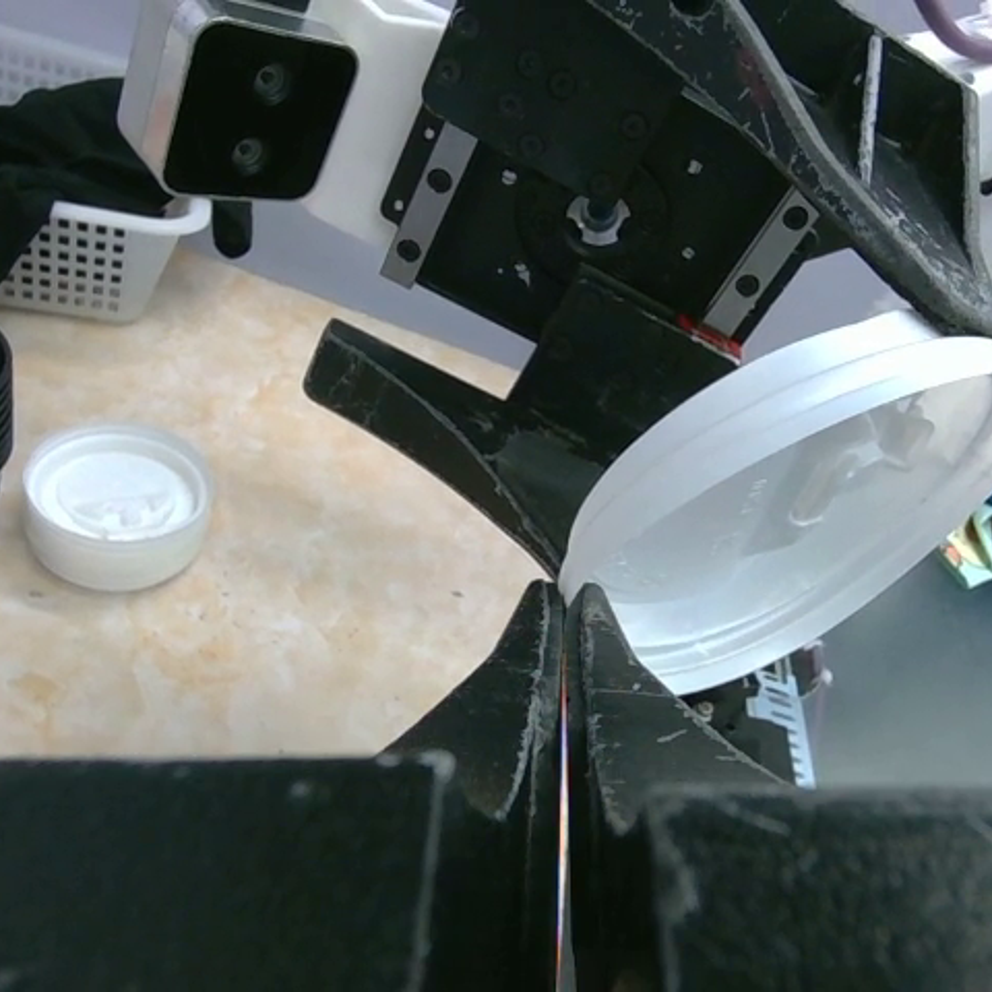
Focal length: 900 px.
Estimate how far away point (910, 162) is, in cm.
17.6
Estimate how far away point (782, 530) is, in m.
0.164
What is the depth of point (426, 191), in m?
0.215
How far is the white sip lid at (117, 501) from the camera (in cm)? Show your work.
Physical size ≈ 9.5 cm
Edge pixels: (117, 424), (117, 590)
Apparent size = 590 − 424 = 166 px
Depth = focal length × physical size / apparent size = 900 × 9.5 / 166 = 51.5 cm
